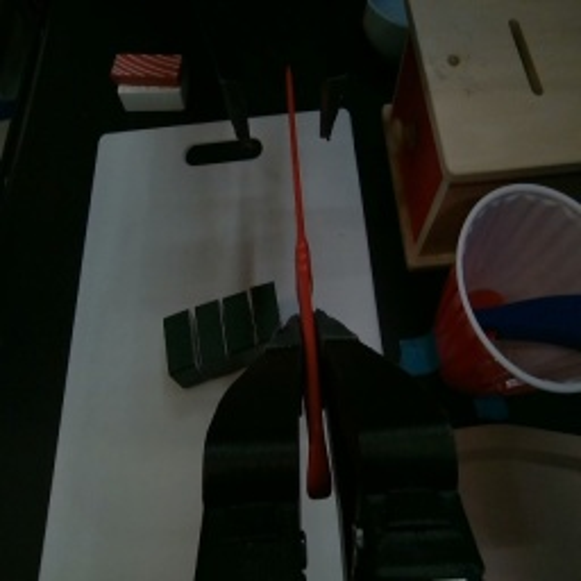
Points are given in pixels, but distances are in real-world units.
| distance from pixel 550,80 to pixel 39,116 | 20.1 inches |
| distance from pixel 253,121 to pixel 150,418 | 10.1 inches |
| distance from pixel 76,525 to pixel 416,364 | 11.4 inches |
